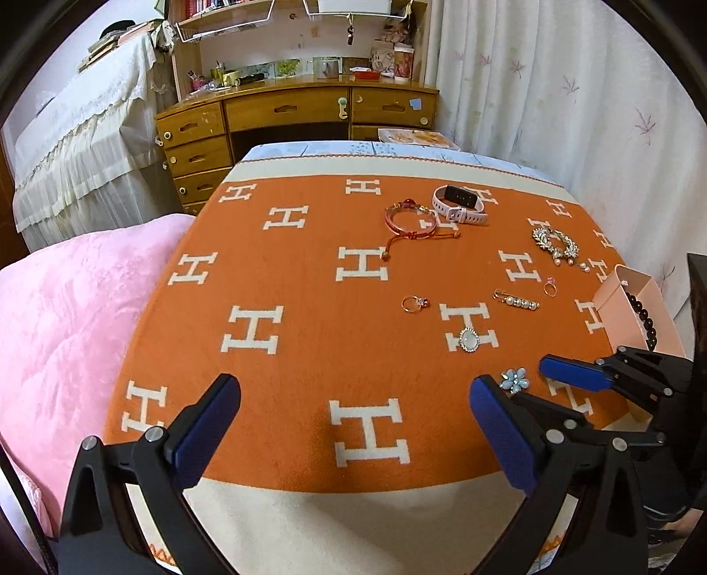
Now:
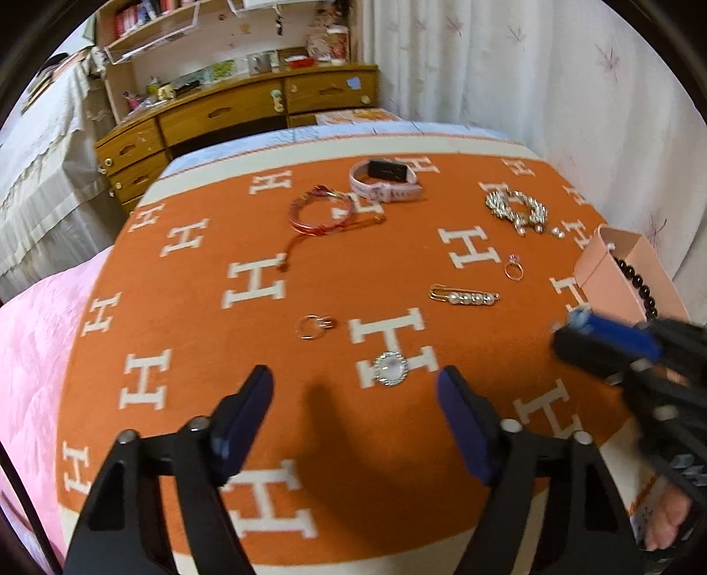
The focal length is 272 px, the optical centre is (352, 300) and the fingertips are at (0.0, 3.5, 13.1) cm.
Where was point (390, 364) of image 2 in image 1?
[468, 337]
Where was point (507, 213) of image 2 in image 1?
[548, 246]
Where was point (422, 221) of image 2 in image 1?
[486, 241]
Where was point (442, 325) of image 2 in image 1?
[501, 318]
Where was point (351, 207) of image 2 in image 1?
[434, 221]
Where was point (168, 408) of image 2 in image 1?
[281, 354]
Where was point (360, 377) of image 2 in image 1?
[448, 344]
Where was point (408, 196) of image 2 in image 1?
[478, 221]
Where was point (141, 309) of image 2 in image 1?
[244, 270]
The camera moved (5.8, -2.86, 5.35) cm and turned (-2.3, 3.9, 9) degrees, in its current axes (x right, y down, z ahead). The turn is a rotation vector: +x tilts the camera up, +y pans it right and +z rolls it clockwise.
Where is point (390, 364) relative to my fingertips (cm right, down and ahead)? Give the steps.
In image 1: (468, 337)
Lens distortion: too large to triangulate
Depth by eye ≈ 15.2 cm
Right of the camera = (x - centre x) · depth / focal length = (390 - 352) · 15.2 / 272 = 2.1 cm
Down from the camera = (y - centre y) · depth / focal length = (364 - 300) · 15.2 / 272 = 3.6 cm
From the fingertips = (right, down, depth) - fingertips = (2.1, 3.6, 15.2) - (0.0, 3.5, 13.1) = (2.1, 0.1, 2.1) cm
Is that point where the fingertips would close? no
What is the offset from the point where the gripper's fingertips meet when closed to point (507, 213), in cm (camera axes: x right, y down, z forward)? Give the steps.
In image 1: (548, 246)
Lens distortion: too large to triangulate
Depth by eye ≈ 22.9 cm
Right of the camera ≈ 15.4 cm
Down from the camera ≈ -8.6 cm
From the fingertips = (right, down, depth) - fingertips = (15.4, -8.6, 22.9) - (0.0, 3.5, 13.1) = (15.4, -12.1, 9.8) cm
Is that point where the fingertips would close? no
